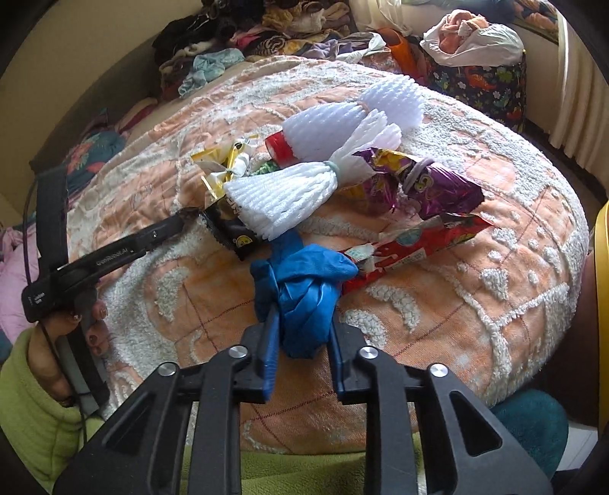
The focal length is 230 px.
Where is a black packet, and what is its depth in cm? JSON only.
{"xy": [229, 231], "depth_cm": 15.2}
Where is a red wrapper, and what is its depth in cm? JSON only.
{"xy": [411, 245], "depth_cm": 12.0}
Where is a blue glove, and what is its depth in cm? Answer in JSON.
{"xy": [303, 279], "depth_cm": 11.1}
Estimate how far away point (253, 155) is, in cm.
23.4
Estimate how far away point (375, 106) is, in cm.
16.8
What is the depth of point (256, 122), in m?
0.29
